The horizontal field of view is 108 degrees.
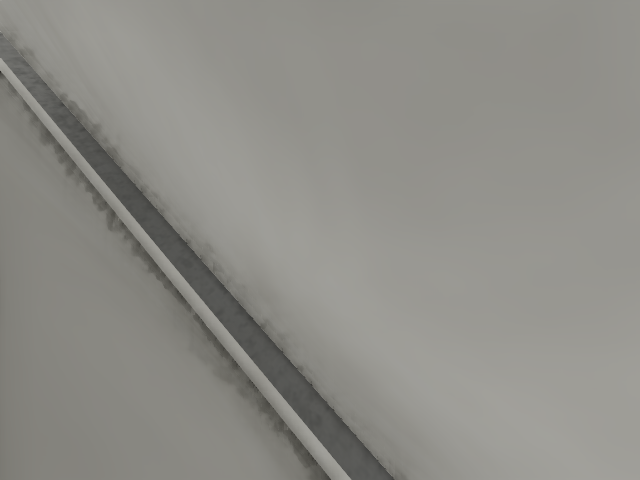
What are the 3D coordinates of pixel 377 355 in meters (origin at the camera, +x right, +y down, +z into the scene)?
(0.080, 0.160, 0.321)

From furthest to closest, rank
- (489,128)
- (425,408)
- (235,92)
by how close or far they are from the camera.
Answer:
(425,408) > (235,92) > (489,128)

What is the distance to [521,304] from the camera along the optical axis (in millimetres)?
132

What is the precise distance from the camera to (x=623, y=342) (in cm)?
10.8

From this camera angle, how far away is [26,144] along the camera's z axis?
36.9cm

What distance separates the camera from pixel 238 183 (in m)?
0.312

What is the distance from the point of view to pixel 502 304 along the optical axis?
141mm

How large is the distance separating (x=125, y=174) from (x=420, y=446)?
1.849 meters

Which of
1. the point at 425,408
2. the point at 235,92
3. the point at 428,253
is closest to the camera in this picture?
the point at 428,253

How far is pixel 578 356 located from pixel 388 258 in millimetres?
116

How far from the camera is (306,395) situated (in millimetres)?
1009

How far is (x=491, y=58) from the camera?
0.085 m

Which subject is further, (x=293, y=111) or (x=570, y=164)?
(x=293, y=111)

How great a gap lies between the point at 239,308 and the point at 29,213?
3.443 ft

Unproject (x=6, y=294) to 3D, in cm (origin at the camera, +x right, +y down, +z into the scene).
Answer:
(-12.0, 2.1, 8.8)

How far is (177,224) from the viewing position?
106.8 cm

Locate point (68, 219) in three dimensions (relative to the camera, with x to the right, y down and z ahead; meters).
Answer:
(-0.277, -0.023, 0.255)

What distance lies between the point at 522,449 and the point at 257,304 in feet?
2.315

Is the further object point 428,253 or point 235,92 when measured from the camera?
point 235,92

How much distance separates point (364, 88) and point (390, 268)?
131 mm

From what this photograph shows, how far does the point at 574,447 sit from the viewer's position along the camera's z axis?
167 mm

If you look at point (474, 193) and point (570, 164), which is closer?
point (570, 164)

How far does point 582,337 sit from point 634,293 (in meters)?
0.038
